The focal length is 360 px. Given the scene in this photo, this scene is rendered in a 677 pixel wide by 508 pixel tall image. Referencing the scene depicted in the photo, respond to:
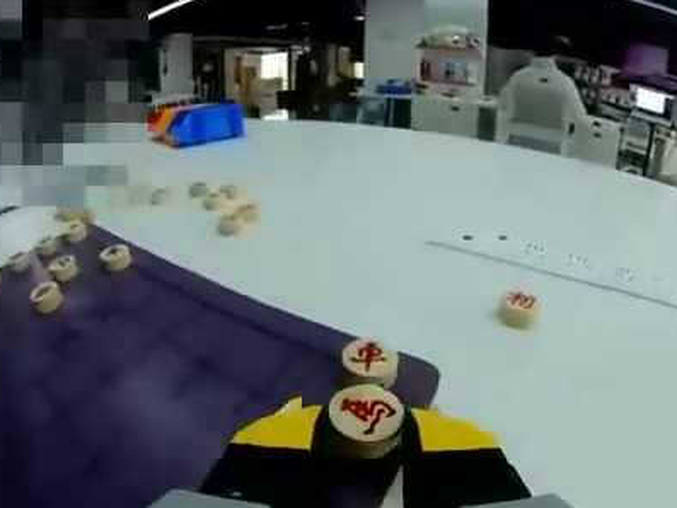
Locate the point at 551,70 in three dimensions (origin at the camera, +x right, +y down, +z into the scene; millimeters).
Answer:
(1438, -1254, 1902)

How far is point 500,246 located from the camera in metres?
0.287

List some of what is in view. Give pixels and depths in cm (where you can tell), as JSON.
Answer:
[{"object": "red character", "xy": [367, 416], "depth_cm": 10.8}, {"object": "white power strip", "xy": [580, 278], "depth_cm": 23.5}, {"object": "white table", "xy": [664, 394]}, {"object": "purple chessboard mat", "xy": [135, 420], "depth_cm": 13.4}]

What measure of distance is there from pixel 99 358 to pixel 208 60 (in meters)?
5.646

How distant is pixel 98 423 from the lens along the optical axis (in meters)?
0.128

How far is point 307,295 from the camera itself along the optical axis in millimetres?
229

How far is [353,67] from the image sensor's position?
4888 mm

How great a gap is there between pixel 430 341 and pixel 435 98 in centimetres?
294.7

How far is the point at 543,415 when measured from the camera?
13.5 centimetres

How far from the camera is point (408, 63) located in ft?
14.800

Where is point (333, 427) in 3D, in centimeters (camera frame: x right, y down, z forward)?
(-0.2, 5.5, 10.5)

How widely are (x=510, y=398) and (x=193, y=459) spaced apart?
0.472 feet

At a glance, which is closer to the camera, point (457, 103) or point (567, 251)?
point (567, 251)

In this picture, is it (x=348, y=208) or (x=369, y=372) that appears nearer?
(x=369, y=372)

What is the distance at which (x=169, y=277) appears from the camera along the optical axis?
0.245 m

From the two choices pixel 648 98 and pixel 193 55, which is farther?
pixel 193 55

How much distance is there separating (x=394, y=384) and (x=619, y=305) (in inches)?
7.18

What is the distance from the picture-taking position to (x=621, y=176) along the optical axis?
561 millimetres
